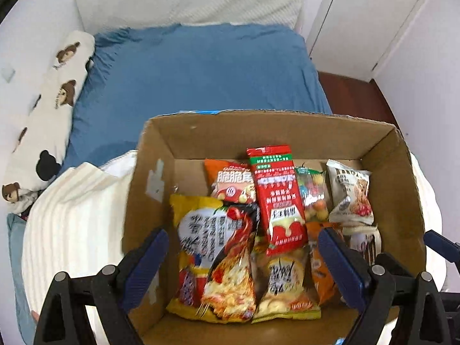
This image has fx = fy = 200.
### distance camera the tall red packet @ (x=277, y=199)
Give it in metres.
Approximately 0.225 m

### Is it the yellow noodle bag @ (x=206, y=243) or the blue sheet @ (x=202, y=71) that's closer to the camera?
The yellow noodle bag

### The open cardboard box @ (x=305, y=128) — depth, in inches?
Approximately 8.6 in

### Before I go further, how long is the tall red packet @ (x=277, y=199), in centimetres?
Approximately 13.0 cm

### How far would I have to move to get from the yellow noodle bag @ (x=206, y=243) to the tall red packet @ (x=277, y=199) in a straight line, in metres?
Approximately 0.096 m

